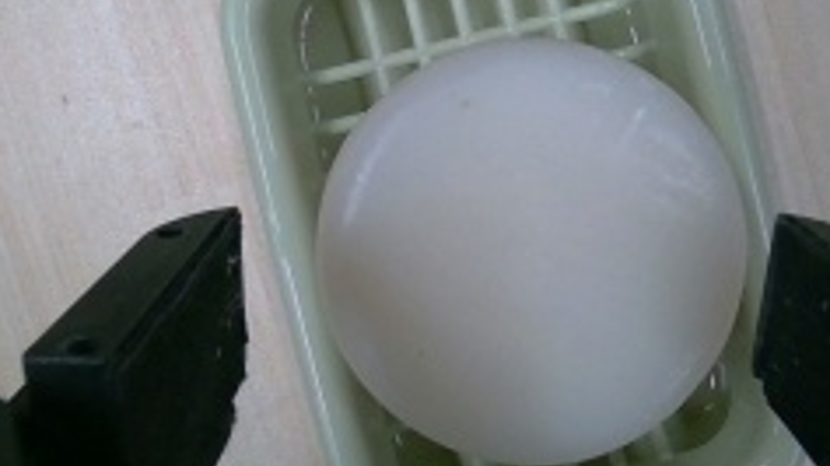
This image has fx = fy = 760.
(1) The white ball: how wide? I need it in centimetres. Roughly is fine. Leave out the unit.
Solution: 6
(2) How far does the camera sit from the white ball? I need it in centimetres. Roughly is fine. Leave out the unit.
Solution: 11
